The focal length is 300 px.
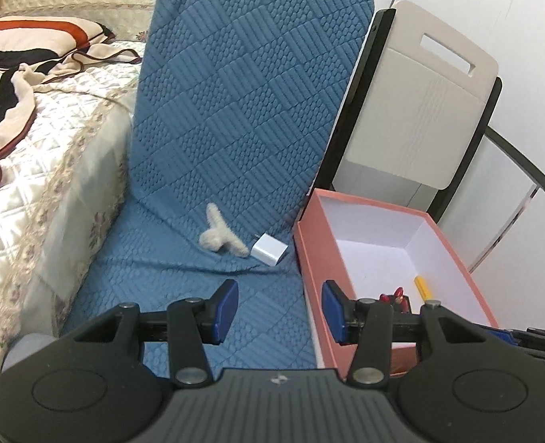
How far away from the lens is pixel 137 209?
0.58 metres

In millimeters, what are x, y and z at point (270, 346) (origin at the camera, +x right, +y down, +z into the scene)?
(-4, 188, 431)

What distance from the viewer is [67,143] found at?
0.40 metres

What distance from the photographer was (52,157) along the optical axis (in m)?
0.36

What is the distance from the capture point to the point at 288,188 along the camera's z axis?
60.9cm

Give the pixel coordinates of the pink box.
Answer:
(320,278)

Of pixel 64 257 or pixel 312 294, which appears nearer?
pixel 64 257

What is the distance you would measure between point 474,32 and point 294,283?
916 millimetres

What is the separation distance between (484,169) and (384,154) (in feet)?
1.04

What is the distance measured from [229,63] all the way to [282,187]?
0.26m

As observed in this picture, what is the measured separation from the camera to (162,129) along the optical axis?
0.52 m

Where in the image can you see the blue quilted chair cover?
(238, 118)

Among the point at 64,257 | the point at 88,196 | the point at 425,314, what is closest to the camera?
the point at 425,314

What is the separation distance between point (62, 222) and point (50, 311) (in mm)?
121

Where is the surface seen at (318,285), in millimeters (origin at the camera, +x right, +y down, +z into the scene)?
(77, 107, 495)

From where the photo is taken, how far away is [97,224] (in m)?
0.46

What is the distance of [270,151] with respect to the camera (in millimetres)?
564

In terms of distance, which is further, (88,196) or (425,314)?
(88,196)

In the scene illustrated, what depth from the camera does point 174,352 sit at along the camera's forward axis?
0.231 feet
